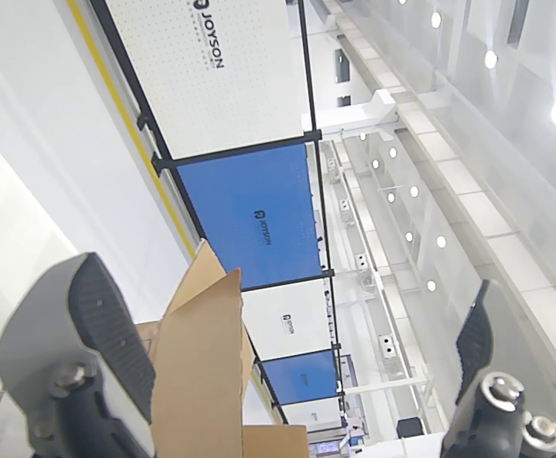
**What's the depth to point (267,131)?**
2452 millimetres, roughly.

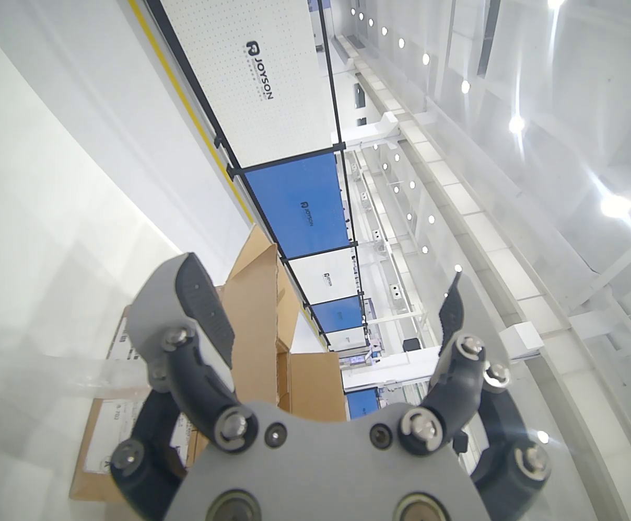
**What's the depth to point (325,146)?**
2280 millimetres, roughly.

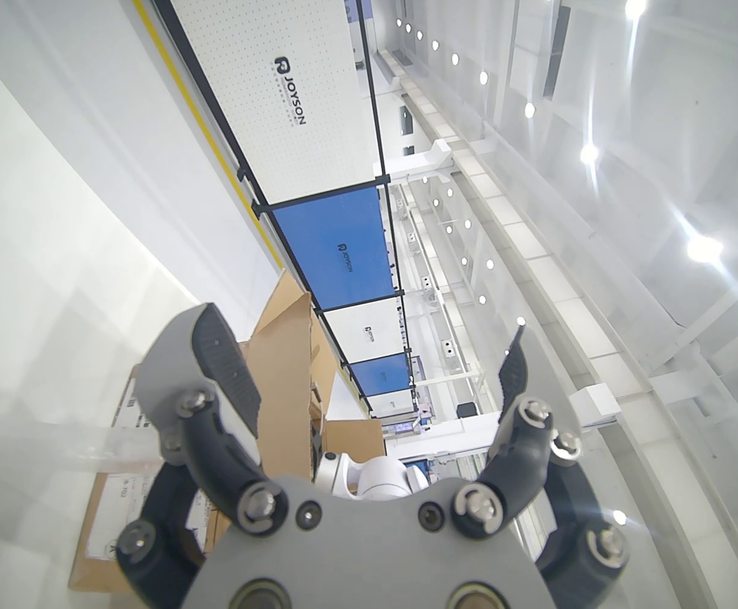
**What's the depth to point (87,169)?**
983 millimetres, roughly.

